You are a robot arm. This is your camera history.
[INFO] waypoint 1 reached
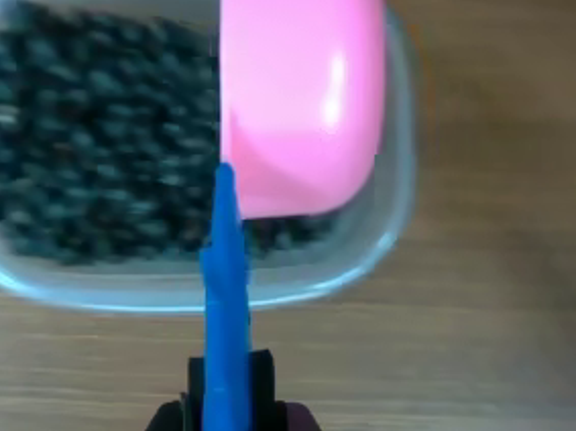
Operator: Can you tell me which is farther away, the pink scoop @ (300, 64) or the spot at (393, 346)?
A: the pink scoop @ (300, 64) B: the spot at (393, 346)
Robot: B
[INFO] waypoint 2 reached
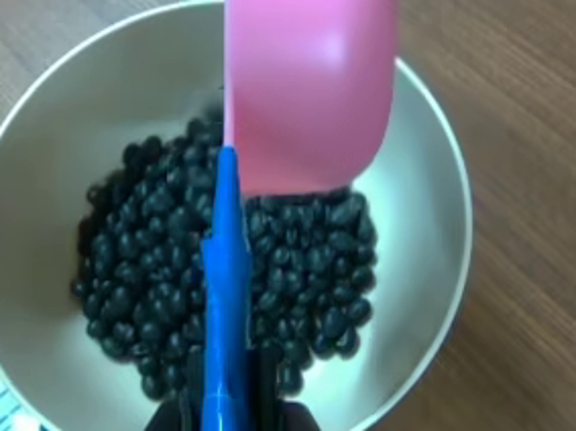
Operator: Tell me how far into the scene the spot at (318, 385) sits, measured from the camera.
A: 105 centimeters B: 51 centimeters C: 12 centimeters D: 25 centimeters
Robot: D
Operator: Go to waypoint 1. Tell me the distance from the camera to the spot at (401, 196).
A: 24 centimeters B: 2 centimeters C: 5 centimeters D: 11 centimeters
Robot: A
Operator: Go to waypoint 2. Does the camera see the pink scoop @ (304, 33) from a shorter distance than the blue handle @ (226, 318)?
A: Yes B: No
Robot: B
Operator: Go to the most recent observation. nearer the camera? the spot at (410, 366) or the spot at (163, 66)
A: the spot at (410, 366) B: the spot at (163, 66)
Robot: A
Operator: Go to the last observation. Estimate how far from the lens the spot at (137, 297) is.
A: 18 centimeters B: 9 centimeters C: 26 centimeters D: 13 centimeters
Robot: C
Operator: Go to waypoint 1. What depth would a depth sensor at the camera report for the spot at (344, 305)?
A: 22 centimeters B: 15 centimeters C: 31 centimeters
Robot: C
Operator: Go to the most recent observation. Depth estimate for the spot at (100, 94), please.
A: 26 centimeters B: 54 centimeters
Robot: A
